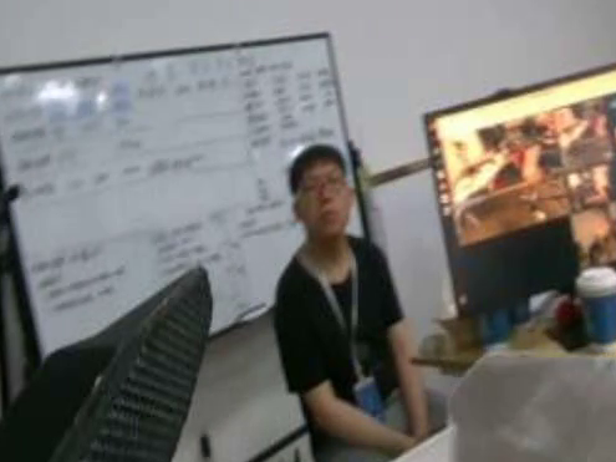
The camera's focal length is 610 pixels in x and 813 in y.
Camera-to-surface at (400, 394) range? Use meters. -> 1.95 meters.
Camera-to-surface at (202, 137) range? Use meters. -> 2.55 meters.
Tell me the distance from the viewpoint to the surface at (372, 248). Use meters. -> 2.05 meters.
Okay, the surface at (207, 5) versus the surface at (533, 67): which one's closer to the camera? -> The surface at (207, 5).
